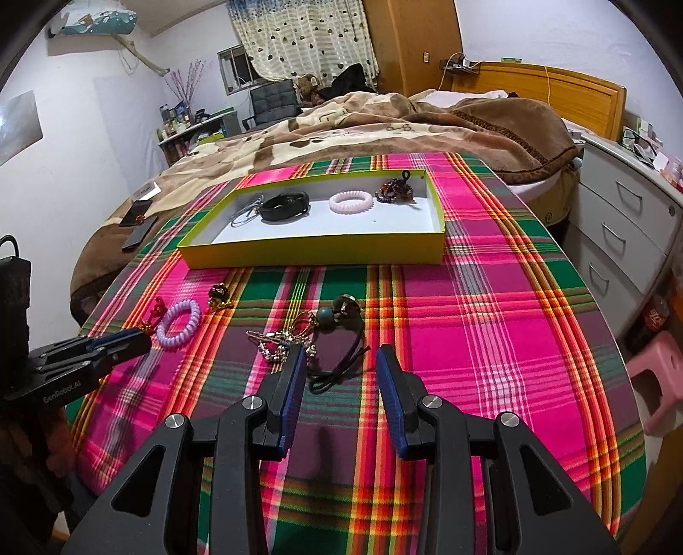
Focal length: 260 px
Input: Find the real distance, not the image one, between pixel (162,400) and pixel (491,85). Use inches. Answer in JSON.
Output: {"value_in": 79}
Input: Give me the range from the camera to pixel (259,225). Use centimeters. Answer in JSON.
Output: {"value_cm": 32}
